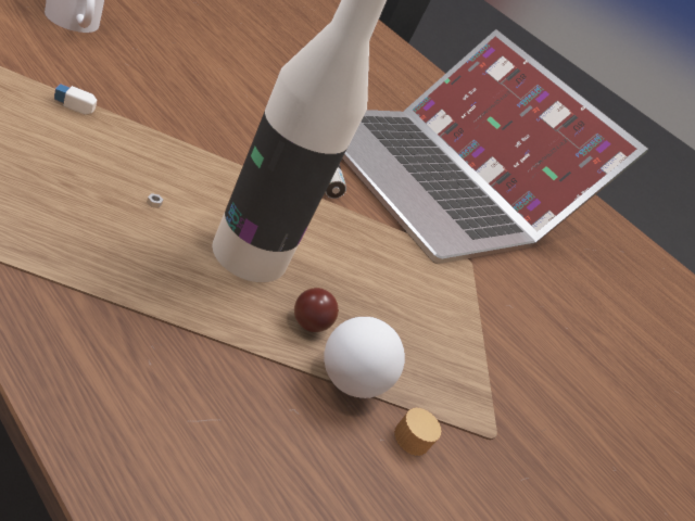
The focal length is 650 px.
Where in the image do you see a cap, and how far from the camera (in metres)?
(417,431), 0.530 metres

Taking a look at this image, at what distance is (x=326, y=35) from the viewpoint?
1.610ft

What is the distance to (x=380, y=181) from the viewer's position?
2.713ft

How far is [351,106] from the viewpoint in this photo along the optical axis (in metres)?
0.507

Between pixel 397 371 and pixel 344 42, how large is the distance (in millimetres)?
258

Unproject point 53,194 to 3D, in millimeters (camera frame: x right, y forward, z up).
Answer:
(-264, 578, 59)

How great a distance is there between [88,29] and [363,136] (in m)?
0.382

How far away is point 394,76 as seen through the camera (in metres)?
1.169

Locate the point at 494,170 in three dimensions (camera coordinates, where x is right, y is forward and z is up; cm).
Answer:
(20.9, 94.0, 12.7)

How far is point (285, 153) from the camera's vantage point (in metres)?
0.523

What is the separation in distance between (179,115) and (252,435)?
1.433ft

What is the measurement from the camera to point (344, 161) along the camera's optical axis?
33.42 inches

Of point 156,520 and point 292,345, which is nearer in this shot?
point 156,520

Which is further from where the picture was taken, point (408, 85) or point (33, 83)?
point (408, 85)

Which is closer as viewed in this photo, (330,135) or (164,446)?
(164,446)

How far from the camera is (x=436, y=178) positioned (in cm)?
89.8

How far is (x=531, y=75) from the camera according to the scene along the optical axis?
965 millimetres

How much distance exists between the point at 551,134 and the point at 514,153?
2.18 inches

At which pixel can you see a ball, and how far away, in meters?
(364, 357), 0.512 meters

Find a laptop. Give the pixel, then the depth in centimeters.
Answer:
(489,155), 95.0 centimeters
